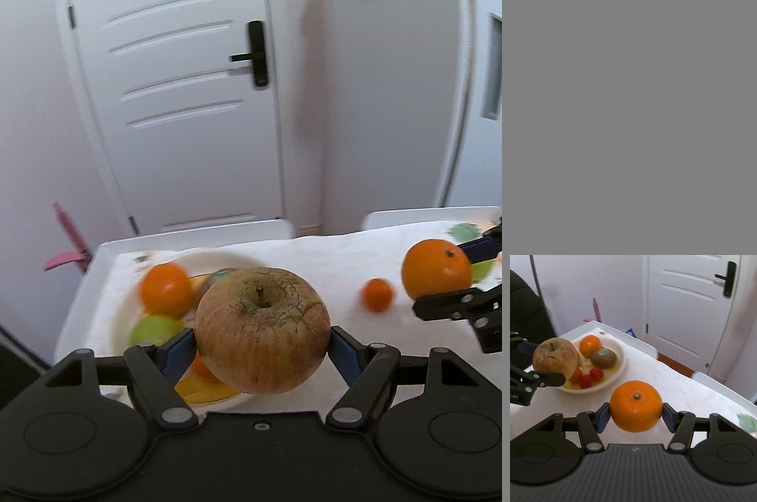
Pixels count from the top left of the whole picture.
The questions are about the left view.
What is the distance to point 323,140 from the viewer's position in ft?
3.792

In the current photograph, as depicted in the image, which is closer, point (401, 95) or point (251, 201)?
point (401, 95)

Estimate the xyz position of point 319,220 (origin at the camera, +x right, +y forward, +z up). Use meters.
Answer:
(0.349, 1.451, 0.156)

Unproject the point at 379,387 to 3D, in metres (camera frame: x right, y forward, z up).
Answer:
(0.036, 0.069, -0.038)

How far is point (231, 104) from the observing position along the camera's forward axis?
1.042m

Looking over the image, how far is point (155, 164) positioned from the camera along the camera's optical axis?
119.3 centimetres

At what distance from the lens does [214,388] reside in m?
0.237

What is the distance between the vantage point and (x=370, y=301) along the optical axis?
11.19 inches

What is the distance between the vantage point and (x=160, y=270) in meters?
0.299

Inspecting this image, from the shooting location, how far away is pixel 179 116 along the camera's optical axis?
3.476ft

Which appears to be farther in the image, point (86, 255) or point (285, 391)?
point (86, 255)

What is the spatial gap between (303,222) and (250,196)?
0.316 m

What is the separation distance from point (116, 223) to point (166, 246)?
42.72 inches

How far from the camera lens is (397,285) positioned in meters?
0.314

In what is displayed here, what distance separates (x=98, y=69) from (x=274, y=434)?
1297mm

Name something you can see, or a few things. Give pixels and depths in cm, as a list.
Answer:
- reddish-yellow apple [262,329]: 12.0 cm
- white door [189,116]: 106.3 cm
- small mandarin [379,293]: 28.1 cm
- white floral tablecloth [343,263]: 35.2 cm
- cream bowl [119,305]: 29.6 cm
- green fruit [154,329]: 24.5 cm

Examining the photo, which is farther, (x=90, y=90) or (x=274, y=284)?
(x=90, y=90)

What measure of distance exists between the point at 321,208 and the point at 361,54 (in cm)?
87.8
